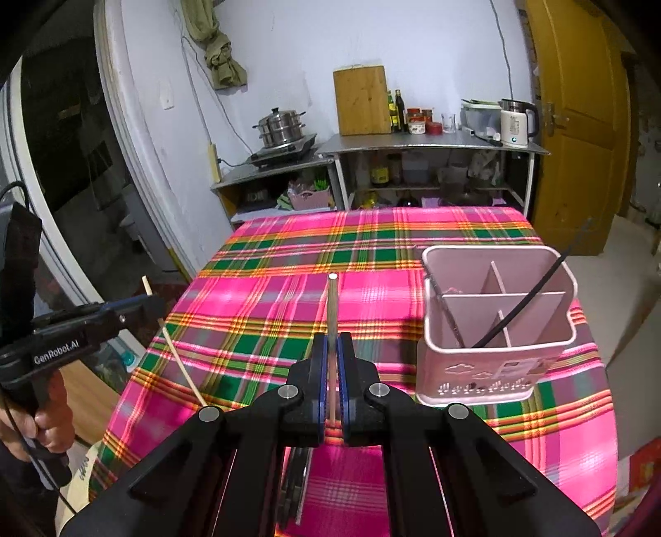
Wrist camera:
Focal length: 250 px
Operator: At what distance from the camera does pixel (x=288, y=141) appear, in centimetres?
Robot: 124.1
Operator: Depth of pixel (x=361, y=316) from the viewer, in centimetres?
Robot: 35.8
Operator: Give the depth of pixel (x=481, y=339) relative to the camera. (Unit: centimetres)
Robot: 19.7
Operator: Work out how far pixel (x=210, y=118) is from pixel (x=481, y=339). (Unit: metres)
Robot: 1.663
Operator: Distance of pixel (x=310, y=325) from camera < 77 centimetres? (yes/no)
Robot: yes
